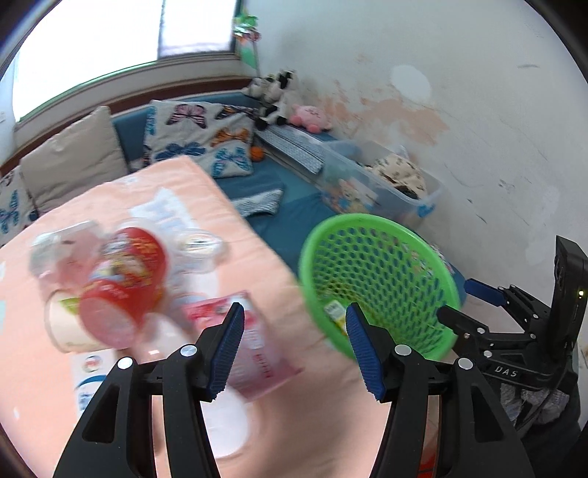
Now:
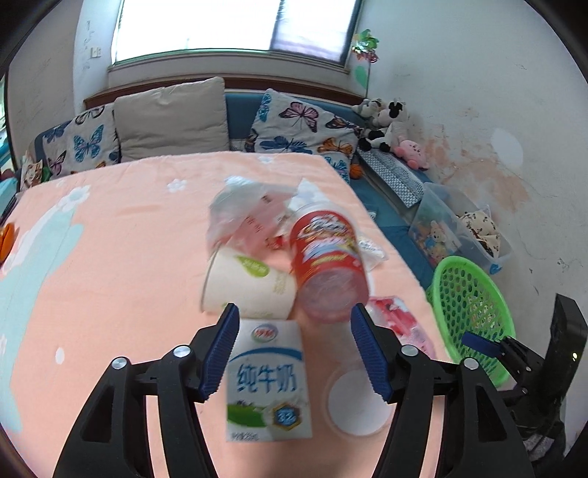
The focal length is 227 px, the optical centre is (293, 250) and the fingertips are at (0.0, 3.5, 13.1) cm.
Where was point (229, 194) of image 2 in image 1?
[37, 252]
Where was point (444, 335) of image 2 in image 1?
[320, 321]
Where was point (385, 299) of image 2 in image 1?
[220, 300]
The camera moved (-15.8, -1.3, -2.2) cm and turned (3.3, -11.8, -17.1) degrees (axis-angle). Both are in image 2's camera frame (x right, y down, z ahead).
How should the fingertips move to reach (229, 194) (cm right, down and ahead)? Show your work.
In image 1: (37, 252)
Lens distortion: too large to triangulate
Estimated depth ≈ 17.7 cm
Right of the camera ≈ -5.3 cm
Down from the camera ≈ -4.6 cm
From the fingertips = (right, down, depth) - fingertips = (-5.3, -4.6, 17.7) - (0.0, 3.5, 13.1) = (-5.3, -8.1, 4.6) cm
Between the fingers? no
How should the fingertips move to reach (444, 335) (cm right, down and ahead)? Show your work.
In image 1: (320, 321)
Lens distortion: too large to triangulate
Estimated depth ≈ 24.5 cm
Right of the camera ≈ 20.9 cm
Down from the camera ≈ 11.7 cm
From the fingertips = (right, down, depth) - fingertips = (20.9, 11.7, 24.5) - (0.0, 3.5, 13.1) = (20.9, 8.2, 11.4) cm
Between the fingers? no
